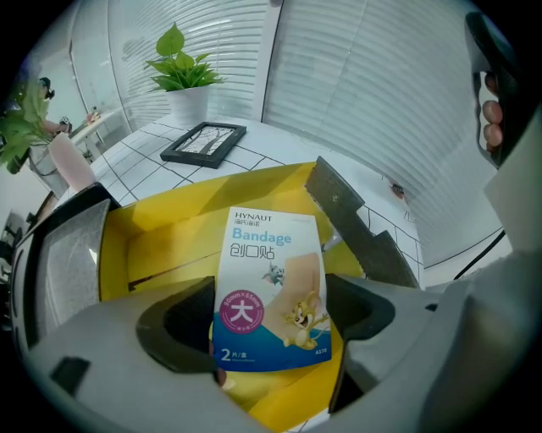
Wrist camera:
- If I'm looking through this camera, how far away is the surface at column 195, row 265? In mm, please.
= 103
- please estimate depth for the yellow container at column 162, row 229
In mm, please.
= 112
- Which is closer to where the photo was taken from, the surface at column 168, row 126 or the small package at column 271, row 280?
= small package at column 271, row 280
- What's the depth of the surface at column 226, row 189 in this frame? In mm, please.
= 124
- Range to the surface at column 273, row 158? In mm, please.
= 220
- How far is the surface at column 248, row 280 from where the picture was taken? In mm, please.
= 89
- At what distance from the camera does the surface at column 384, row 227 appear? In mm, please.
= 177
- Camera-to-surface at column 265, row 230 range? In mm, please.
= 115
